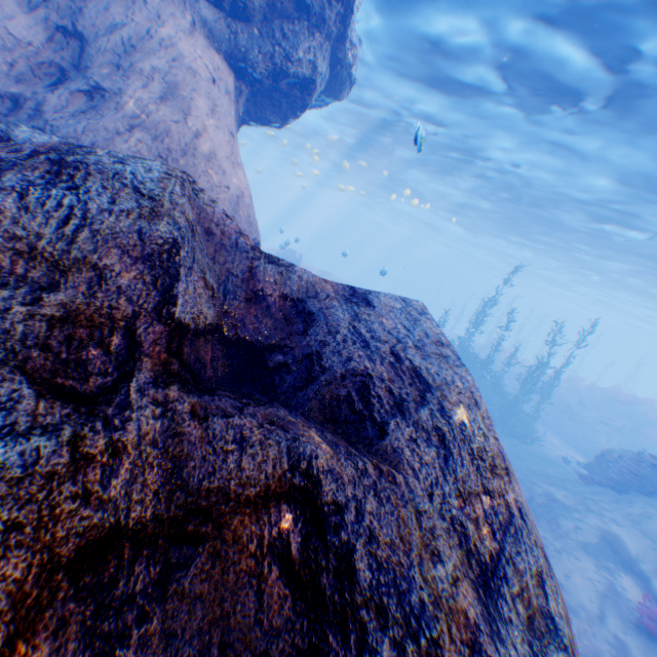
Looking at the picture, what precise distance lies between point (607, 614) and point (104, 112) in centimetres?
1474

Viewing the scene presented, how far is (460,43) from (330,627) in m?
14.1

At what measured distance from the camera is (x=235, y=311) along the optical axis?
9.15 feet

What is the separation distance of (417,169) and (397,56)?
1224cm

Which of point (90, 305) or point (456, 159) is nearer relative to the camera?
point (90, 305)

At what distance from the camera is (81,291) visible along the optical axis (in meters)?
1.73

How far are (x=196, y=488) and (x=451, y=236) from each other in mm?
48287

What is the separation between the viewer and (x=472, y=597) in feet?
5.33

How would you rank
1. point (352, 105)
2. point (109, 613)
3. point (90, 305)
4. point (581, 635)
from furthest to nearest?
point (352, 105) → point (581, 635) → point (90, 305) → point (109, 613)

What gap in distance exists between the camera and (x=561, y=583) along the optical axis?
27.6 ft

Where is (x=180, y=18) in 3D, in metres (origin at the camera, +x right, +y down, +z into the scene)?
(-2.77, -5.77, 6.13)

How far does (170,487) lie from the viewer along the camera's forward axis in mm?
1557

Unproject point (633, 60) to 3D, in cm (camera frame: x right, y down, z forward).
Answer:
(773, -679, 831)

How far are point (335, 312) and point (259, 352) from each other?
75cm

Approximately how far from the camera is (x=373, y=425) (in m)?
2.20

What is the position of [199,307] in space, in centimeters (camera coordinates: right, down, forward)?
(-84, -14, 215)

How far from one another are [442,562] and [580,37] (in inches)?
485

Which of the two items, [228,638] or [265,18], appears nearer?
[228,638]

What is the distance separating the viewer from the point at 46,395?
4.44ft

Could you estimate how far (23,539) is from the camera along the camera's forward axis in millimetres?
1095

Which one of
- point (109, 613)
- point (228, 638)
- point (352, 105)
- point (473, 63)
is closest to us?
point (109, 613)

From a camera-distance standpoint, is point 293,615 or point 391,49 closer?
point 293,615

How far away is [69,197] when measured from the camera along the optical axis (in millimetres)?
1938
